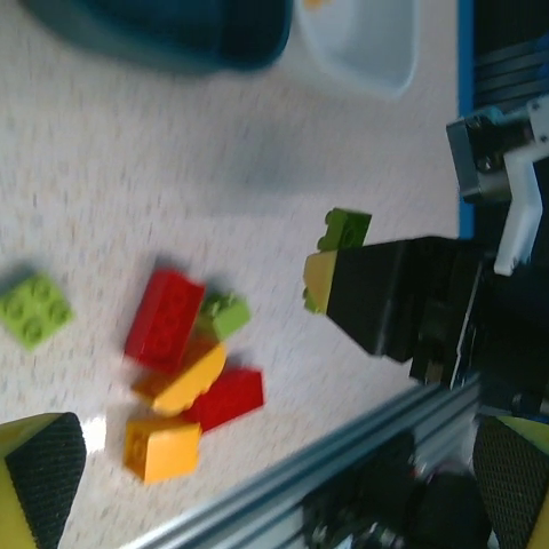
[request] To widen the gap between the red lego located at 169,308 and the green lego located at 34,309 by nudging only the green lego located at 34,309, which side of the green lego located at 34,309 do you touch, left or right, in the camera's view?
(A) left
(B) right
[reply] (B)
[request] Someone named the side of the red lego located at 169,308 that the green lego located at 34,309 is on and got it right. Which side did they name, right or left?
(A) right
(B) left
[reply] (B)
